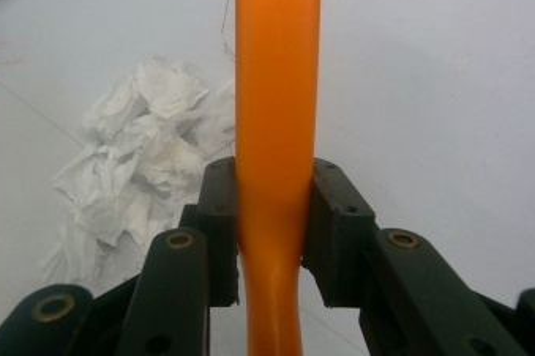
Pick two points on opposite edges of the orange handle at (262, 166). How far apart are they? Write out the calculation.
Physical size ~ 2.1 cm
Opposite edges: (235, 166), (313, 166)
Size in the image = 313 - 235 = 78 px
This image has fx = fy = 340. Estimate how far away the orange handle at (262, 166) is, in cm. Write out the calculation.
Depth = focal length * physical size / size in the image = 340 * 2.1 / 78 = 9.2 cm
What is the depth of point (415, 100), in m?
0.228
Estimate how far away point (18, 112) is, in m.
0.256
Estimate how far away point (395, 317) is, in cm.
6.3
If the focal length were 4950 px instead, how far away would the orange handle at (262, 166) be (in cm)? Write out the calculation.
Depth = focal length * physical size / size in the image = 4950 * 2.1 / 78 = 133.3 cm
